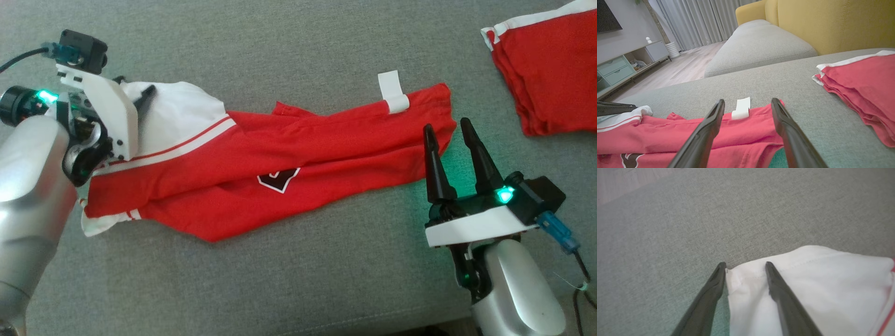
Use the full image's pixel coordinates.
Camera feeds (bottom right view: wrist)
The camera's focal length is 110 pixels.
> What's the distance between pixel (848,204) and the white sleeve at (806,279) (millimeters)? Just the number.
126
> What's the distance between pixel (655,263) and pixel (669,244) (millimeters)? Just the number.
25
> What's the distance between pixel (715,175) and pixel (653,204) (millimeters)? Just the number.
91
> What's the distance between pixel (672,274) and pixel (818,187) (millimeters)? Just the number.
207
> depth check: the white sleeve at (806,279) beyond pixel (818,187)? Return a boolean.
false
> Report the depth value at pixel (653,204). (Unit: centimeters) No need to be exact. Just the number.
14
